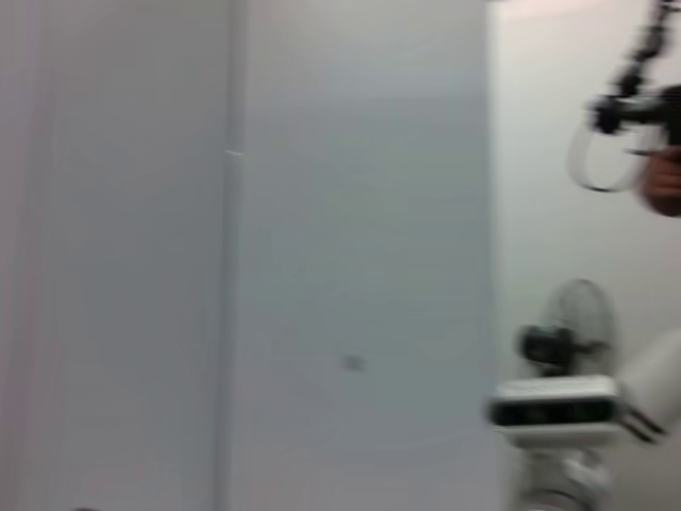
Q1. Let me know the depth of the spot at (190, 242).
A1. From where the picture was taken, the spot at (190, 242) is about 76.4 centimeters away.

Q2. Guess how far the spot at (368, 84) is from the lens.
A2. From the lens, the spot at (368, 84) is about 84.7 centimeters away.

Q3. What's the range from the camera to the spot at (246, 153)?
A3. From the viewpoint of this photo, the spot at (246, 153) is 88.9 centimeters away.

